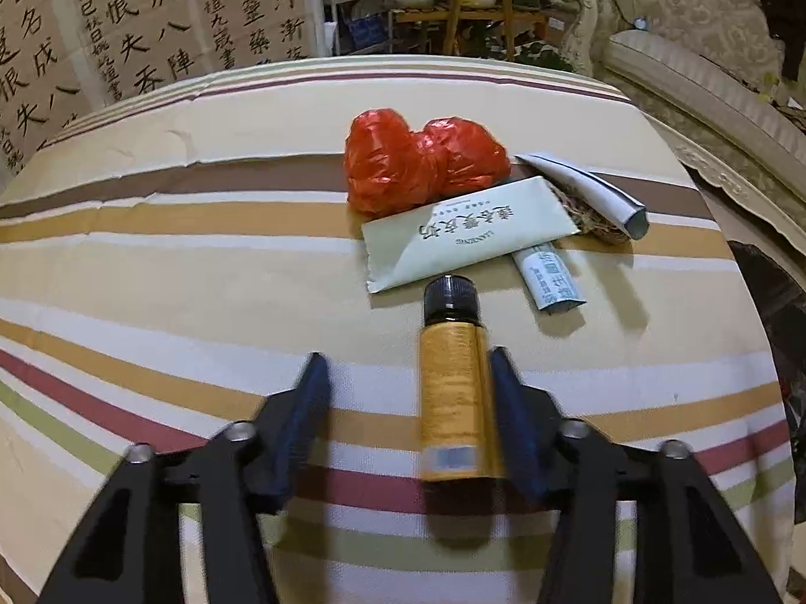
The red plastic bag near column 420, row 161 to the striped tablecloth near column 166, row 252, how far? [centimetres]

Close to 13.6 centimetres.

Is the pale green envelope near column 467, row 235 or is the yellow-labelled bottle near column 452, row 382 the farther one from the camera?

I think the pale green envelope.

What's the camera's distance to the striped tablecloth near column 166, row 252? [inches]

Depth: 6.2 inches.

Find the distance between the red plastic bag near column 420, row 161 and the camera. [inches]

5.6 inches, roughly.

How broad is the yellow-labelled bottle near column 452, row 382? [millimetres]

I'd put it at 22 millimetres.

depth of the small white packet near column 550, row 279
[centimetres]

Maybe 13.3 centimetres.

